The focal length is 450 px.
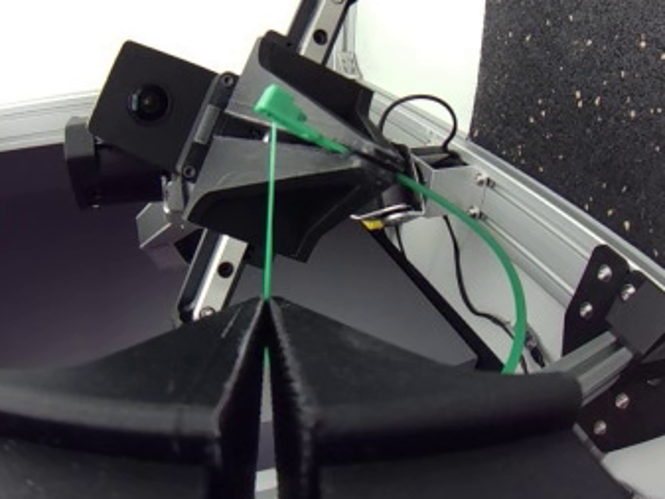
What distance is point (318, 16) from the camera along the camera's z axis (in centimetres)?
16.1

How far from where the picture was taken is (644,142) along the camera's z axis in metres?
0.292

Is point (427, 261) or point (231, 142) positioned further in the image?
point (427, 261)

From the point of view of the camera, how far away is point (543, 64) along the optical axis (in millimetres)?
369

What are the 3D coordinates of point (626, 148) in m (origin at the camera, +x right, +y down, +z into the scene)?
(0.249, -0.072, 0.310)

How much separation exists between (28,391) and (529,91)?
1.507 feet

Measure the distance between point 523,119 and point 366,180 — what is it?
38.8 centimetres

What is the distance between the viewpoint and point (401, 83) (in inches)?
24.79

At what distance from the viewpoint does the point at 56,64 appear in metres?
0.590

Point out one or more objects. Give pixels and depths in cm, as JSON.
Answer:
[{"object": "strap", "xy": [283, 107], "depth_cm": 8.9}]

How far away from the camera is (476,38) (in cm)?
46.0

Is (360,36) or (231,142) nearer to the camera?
(231,142)

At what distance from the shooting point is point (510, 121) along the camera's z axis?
434 millimetres

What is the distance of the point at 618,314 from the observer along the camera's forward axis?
0.908ft

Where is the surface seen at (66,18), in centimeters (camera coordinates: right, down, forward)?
(-42.5, -36.6, 55.9)

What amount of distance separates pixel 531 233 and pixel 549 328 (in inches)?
4.39

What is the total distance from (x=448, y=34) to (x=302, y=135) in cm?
49.6

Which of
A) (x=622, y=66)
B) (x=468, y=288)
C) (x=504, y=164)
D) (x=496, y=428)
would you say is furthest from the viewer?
(x=468, y=288)
